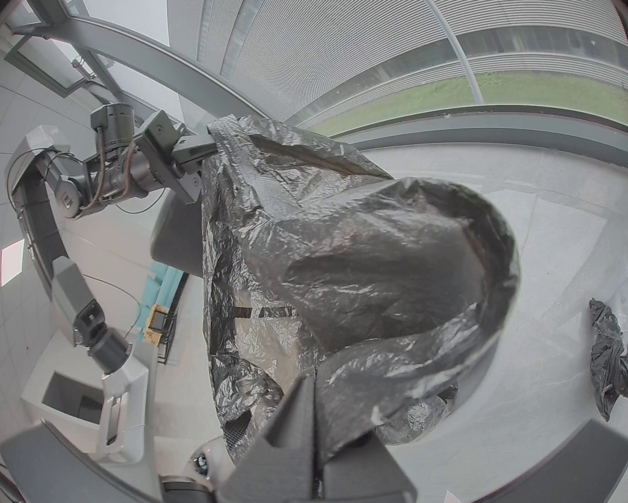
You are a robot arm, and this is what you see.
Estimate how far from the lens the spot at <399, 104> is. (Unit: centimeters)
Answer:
50.9 cm
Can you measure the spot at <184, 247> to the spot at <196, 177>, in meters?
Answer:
0.171 m
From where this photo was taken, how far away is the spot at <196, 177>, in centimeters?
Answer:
21.1 cm
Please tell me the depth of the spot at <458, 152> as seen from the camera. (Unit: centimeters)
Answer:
40.9 cm
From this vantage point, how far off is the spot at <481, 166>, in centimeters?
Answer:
35.1 cm
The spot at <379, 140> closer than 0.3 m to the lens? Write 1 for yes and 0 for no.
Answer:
0
